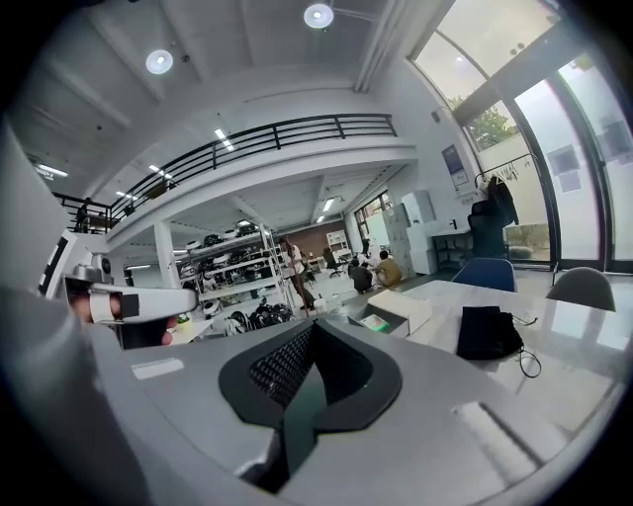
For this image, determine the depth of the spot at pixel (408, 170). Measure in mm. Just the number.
2815

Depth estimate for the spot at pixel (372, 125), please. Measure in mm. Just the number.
2592

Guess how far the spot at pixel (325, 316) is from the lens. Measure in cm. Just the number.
210.3

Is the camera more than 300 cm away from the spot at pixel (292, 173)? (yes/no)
No.

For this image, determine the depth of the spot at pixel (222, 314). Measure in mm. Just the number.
2262

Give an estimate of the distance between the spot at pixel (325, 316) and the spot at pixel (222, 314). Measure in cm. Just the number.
184.7

